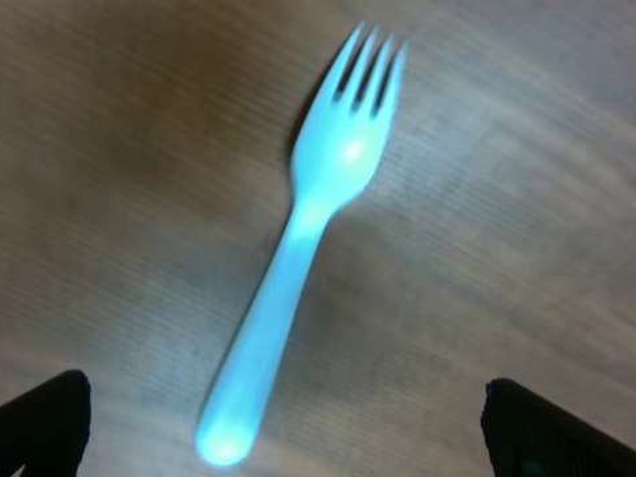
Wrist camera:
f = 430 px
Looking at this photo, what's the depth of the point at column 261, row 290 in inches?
5.8 in
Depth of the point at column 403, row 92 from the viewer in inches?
5.4 in
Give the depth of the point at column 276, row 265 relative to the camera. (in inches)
5.7 in
